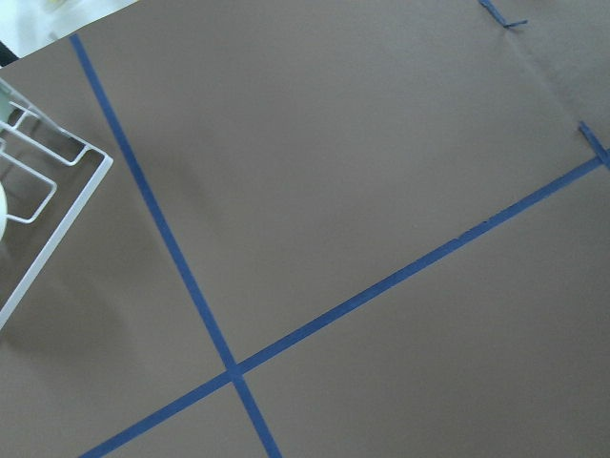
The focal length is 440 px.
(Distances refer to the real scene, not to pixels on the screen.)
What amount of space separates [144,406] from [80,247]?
15.7 centimetres

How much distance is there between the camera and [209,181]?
426 mm

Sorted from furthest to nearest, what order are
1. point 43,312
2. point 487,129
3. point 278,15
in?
point 278,15
point 487,129
point 43,312

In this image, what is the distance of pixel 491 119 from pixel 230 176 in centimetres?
25.9

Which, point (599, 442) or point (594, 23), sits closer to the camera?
point (599, 442)

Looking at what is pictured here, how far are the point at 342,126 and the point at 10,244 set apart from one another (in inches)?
13.15

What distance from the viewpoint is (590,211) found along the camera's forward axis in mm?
407

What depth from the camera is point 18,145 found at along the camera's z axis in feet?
1.444

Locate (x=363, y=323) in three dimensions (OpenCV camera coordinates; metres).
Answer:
(0.051, 0.081, 0.390)

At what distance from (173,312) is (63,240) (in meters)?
0.128

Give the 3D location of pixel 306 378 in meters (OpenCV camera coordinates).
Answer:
(0.001, 0.126, 0.381)

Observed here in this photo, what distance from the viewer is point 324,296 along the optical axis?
39.6cm

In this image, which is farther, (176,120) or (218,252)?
(176,120)

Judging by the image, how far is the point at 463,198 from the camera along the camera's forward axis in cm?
41.3

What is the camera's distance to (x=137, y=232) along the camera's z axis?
416mm

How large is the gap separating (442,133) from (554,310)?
0.623 feet

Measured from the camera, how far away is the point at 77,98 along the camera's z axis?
452 mm

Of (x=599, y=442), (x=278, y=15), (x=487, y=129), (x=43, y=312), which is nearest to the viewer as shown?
(x=599, y=442)

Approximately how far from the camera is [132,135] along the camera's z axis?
0.440 m

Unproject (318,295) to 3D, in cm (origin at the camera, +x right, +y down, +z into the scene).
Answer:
(1.2, 5.7, 39.7)

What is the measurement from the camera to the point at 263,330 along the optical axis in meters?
0.391

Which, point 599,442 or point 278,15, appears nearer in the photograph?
point 599,442

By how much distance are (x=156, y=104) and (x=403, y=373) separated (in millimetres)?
349
